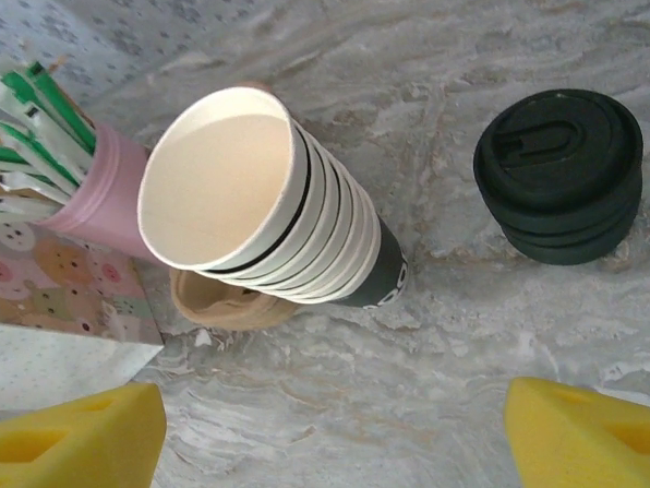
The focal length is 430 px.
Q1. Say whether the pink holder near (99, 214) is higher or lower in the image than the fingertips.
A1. The pink holder near (99, 214) is higher in the image.

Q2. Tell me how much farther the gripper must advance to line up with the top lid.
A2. Estimated 17 cm.

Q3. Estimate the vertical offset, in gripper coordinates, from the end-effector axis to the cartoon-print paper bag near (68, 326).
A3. It's 16 cm down in the gripper's frame.

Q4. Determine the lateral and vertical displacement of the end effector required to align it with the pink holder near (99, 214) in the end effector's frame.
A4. Go 20 cm to the left and 6 cm down.

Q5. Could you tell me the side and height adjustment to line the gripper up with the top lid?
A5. 13 cm to the right and 2 cm up.

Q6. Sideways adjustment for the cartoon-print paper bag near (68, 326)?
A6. Approximately 23 cm to the left.

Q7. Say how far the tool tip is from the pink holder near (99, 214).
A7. About 34 cm straight-line.

